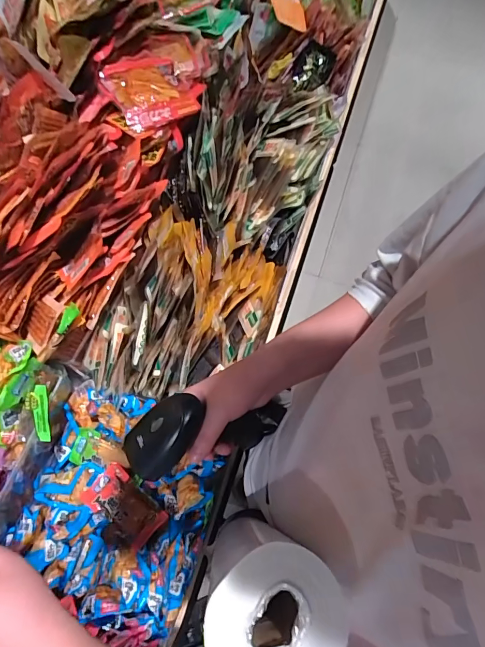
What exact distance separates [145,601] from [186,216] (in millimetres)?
595

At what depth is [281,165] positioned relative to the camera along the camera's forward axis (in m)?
0.681

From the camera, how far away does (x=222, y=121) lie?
69.0 cm

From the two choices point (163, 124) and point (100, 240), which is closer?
point (100, 240)

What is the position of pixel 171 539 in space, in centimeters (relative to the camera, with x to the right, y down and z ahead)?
(-10.0, 30.3, 51.8)

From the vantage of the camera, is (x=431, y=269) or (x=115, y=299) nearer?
(x=431, y=269)

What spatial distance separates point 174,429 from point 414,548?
0.232 metres

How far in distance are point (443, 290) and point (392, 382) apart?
0.239 ft

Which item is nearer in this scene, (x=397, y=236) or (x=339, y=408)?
(x=339, y=408)

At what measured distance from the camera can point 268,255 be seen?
710mm

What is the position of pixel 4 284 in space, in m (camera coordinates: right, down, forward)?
(-0.304, -0.047, 0.486)

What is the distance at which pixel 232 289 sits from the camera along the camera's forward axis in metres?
0.630

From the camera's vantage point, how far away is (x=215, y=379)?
1.345 ft

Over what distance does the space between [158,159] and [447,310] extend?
0.501 m

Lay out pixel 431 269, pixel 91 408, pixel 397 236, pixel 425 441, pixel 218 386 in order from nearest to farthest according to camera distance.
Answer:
pixel 425 441 → pixel 431 269 → pixel 218 386 → pixel 397 236 → pixel 91 408

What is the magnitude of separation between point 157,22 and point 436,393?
741 millimetres

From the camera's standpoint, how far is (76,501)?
1.674ft

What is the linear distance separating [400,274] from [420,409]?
19.0 centimetres

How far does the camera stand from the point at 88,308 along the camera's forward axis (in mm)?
513

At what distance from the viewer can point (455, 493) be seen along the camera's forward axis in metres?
0.227

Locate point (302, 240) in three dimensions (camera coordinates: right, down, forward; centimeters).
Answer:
(14.1, -19.3, 95.8)

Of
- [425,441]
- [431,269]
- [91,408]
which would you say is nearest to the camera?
[425,441]

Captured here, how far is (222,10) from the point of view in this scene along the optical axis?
0.728 m
